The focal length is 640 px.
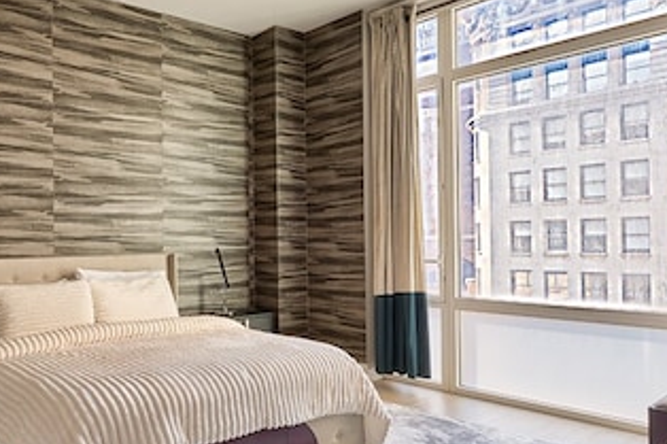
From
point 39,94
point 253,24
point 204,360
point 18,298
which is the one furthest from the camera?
point 253,24

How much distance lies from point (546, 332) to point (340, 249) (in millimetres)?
1687

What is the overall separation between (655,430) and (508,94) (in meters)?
2.30

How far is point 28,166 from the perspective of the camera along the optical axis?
3.98m

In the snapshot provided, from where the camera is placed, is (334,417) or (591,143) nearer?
(334,417)

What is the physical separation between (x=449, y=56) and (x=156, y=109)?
7.00 ft

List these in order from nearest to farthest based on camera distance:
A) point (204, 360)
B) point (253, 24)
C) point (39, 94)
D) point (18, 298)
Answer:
point (204, 360)
point (18, 298)
point (39, 94)
point (253, 24)

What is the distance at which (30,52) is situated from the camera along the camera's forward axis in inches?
158

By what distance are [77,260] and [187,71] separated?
171 cm

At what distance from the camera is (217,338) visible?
3.32 m

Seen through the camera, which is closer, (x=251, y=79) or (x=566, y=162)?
(x=566, y=162)

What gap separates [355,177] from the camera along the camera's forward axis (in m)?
4.94

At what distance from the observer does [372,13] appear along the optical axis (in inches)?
189

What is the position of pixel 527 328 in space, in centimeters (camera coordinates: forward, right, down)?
(412, 123, 68)

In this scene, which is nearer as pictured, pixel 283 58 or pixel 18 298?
pixel 18 298

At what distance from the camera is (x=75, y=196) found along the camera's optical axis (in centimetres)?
420

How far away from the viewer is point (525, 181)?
13.4ft

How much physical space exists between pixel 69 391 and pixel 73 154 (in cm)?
235

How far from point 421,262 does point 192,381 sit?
7.90ft

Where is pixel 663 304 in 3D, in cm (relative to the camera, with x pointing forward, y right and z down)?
(353, 177, 45)

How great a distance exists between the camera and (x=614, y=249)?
371cm

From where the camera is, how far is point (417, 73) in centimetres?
468

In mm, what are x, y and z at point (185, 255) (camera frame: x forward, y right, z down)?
(4808, -1139, 265)
